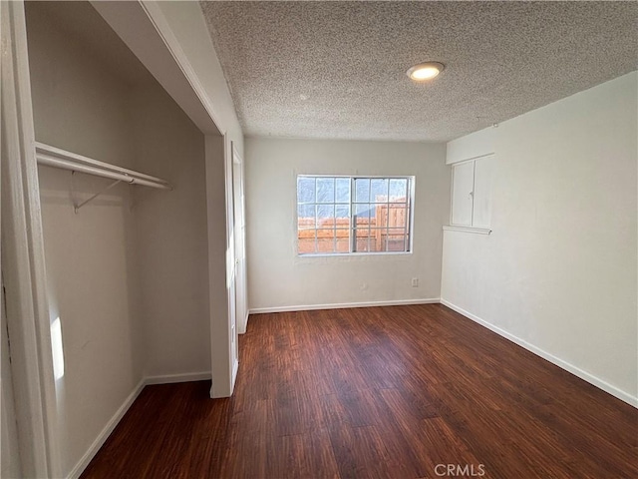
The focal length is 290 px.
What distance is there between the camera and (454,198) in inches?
162

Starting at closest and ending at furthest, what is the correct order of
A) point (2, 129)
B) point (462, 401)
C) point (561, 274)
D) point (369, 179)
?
point (2, 129) → point (462, 401) → point (561, 274) → point (369, 179)

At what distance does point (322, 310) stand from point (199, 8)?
3.37 m

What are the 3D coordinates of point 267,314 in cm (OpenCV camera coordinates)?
(-68, 99, 384)

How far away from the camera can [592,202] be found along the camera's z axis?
2291 mm

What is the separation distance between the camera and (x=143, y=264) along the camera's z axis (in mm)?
2211

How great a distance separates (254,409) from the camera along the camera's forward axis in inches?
79.7

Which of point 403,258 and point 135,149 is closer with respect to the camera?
point 135,149

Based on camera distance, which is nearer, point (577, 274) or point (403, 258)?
point (577, 274)

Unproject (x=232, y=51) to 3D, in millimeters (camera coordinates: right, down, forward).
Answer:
(-518, -1129, 1755)

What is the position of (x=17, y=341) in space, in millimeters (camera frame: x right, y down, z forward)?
(-418, 142, 405)

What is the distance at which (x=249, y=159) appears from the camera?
3.71m

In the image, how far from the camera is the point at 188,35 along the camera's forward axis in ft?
4.10

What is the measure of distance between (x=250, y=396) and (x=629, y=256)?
2904mm

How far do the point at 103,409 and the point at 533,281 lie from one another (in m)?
3.57

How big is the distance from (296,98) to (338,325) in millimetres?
2472

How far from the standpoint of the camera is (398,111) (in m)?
2.78

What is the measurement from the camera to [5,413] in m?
0.39

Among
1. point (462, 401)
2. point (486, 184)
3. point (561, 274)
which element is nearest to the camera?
point (462, 401)

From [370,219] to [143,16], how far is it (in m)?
3.56

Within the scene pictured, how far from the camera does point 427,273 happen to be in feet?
14.0

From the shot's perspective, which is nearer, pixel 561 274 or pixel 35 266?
pixel 35 266

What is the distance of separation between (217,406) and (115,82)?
2.29 metres
